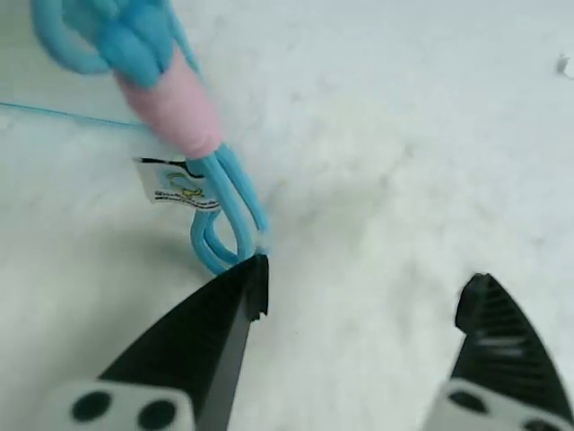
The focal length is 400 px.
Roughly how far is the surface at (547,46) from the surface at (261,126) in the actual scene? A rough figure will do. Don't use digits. Seventeen centimetres
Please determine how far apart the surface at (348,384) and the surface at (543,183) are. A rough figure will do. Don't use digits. Fourteen centimetres
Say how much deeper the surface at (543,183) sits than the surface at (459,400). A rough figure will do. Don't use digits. Thirteen centimetres
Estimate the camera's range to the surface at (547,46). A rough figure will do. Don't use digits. Twenty-three centimetres
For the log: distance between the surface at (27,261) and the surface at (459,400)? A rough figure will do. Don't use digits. Twenty-one centimetres
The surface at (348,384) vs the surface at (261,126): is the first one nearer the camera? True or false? True
